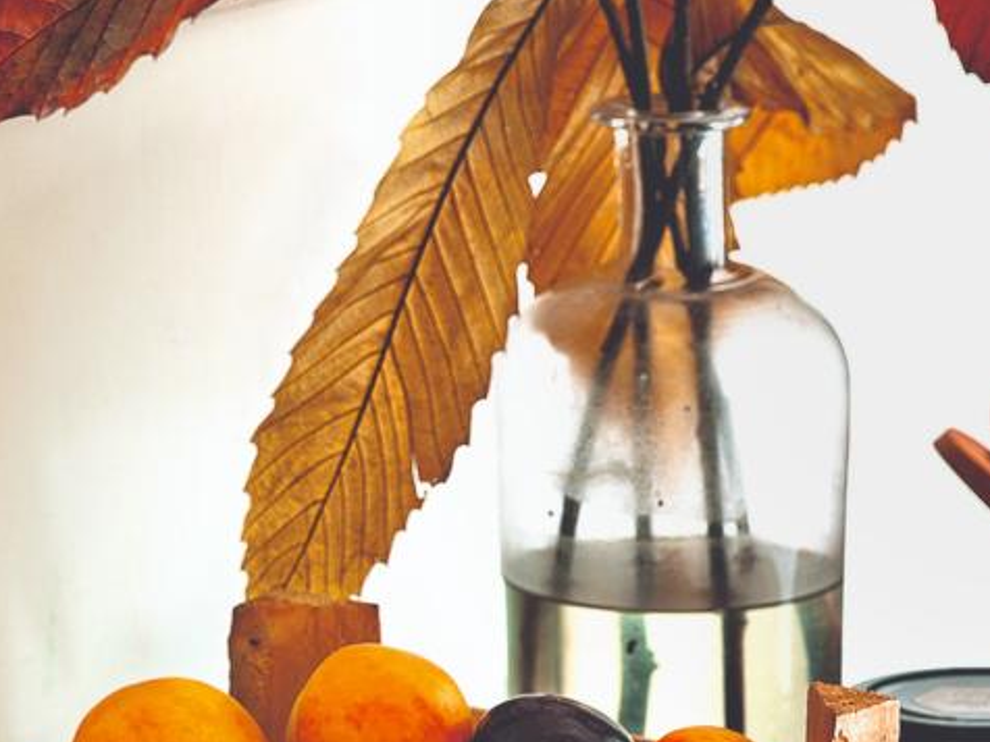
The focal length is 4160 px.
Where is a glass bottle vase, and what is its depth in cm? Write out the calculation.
Location: (679, 464)
Endpoints: (666, 115), (679, 726)
Span in pixels = sqrt((679 - 666)**2 + (726 - 115)**2) = 611 px
Real span ~ 18.5 cm
Depth = focal length * real span / span in pixels = 4160 * 18.5 / 611 = 126.0 cm
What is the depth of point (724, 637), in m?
1.244
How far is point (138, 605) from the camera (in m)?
1.329
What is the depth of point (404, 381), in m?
1.250
